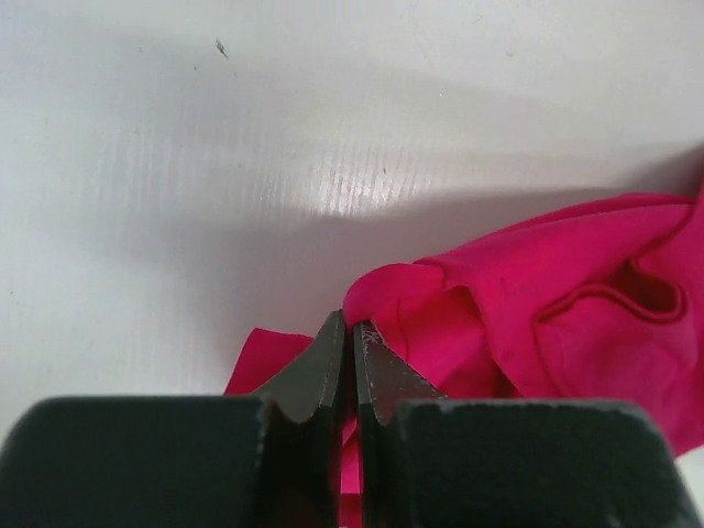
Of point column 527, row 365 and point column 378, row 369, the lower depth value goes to point column 378, row 369.
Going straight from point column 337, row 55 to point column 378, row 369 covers 15.1 centimeters.
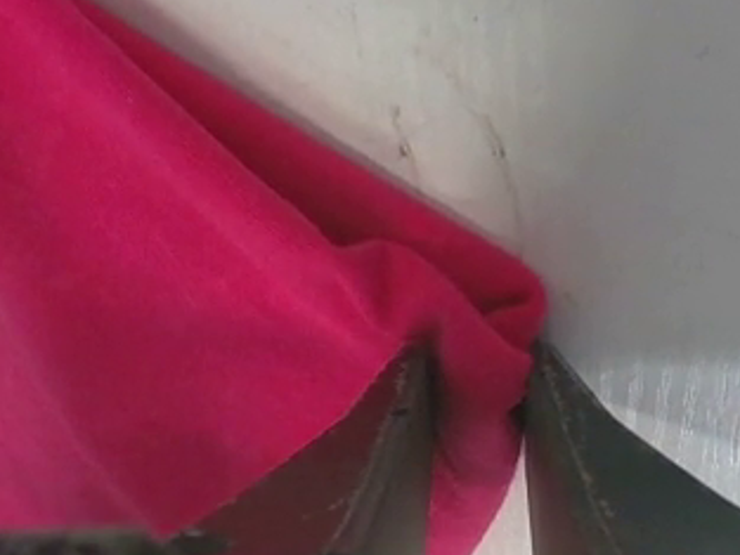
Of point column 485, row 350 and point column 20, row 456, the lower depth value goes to point column 485, row 350.
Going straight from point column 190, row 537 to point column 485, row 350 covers 6.8 centimeters.
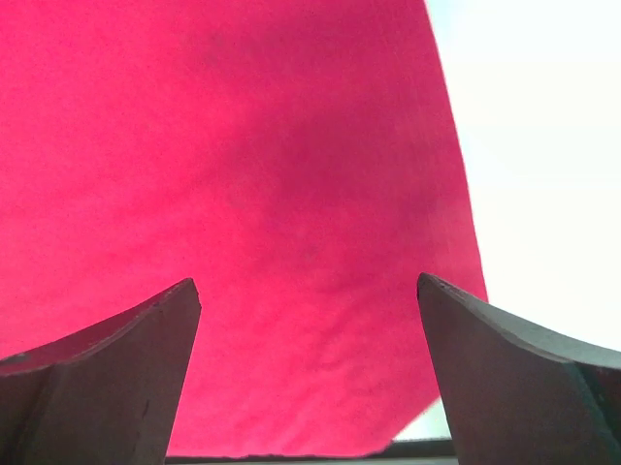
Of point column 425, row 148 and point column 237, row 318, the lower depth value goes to point column 425, row 148.
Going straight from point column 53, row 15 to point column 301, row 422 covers 29.6 centimeters.
